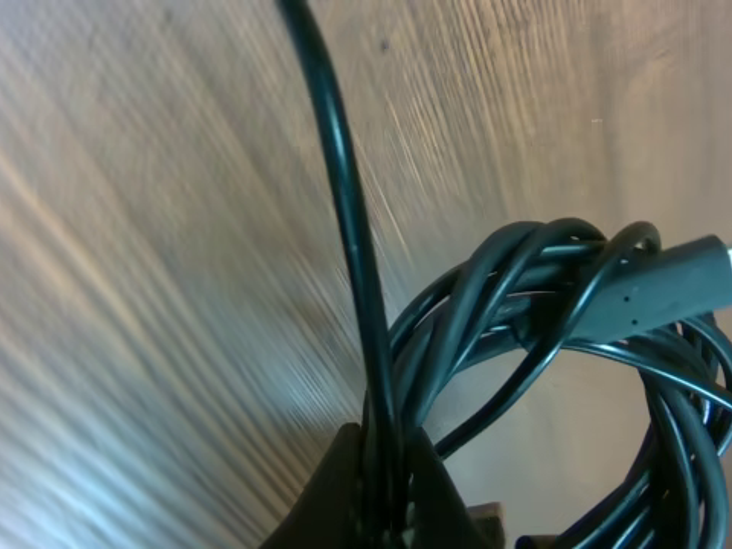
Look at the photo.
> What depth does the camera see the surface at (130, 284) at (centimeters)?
15.2 cm
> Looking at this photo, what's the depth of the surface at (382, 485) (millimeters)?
85 mm
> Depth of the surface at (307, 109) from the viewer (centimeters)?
15.1 cm
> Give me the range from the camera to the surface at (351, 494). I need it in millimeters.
67 mm
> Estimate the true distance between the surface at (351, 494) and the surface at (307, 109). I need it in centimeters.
11.7 cm
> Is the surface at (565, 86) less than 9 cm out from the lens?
no
